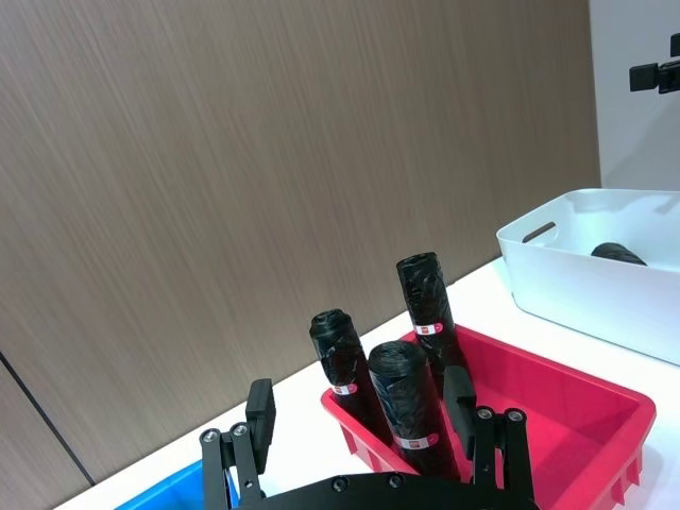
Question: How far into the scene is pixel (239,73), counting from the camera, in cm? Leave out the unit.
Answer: 50.5

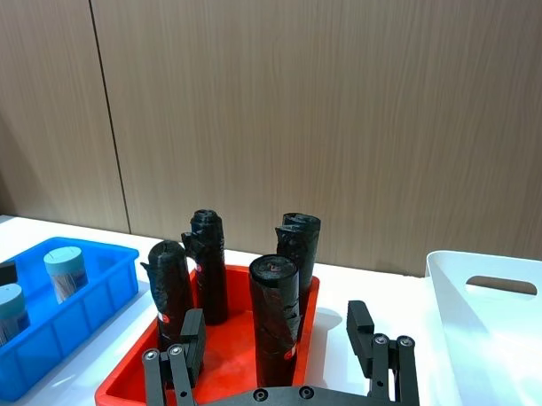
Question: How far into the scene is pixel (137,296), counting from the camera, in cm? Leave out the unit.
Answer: 54.8

